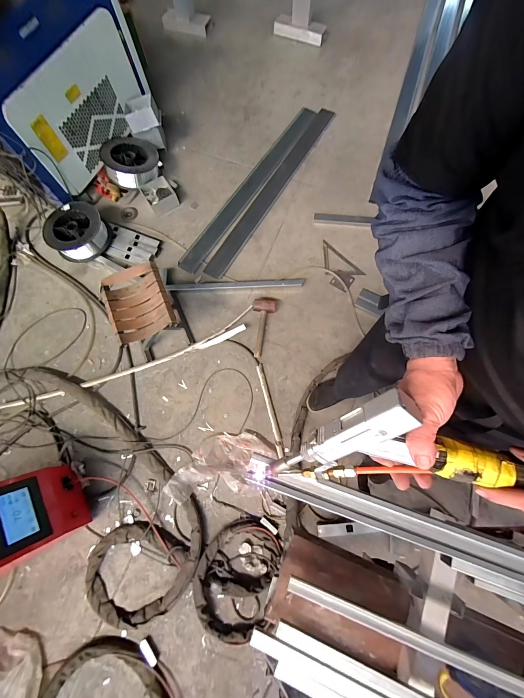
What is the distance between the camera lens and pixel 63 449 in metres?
1.219

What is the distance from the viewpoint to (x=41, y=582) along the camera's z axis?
3.595 feet

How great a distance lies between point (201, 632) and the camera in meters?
1.045

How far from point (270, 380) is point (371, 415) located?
100.2 cm

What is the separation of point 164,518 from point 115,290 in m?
0.952

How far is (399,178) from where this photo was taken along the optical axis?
1.055 ft

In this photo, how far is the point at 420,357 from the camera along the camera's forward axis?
333mm

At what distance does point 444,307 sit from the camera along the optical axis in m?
0.317

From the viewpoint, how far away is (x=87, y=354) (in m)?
1.358

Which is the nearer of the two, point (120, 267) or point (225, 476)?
point (225, 476)

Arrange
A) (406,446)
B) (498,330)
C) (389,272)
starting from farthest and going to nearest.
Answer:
(389,272) → (406,446) → (498,330)

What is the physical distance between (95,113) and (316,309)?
1.509m

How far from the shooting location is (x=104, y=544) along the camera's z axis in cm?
110.2

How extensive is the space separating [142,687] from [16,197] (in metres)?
2.320

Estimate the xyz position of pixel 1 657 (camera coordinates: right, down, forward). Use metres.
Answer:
(-0.929, 1.101, 1.011)

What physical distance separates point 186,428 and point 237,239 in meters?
0.990

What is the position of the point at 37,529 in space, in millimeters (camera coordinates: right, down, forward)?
(-739, 597, 934)

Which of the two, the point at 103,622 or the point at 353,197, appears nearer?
the point at 103,622

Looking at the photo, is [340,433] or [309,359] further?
[309,359]

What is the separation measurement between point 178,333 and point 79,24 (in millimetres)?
1434

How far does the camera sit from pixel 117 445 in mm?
1220

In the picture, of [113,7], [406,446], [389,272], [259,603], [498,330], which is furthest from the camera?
[113,7]

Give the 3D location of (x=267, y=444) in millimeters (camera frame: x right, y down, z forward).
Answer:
(25, 408, 1212)
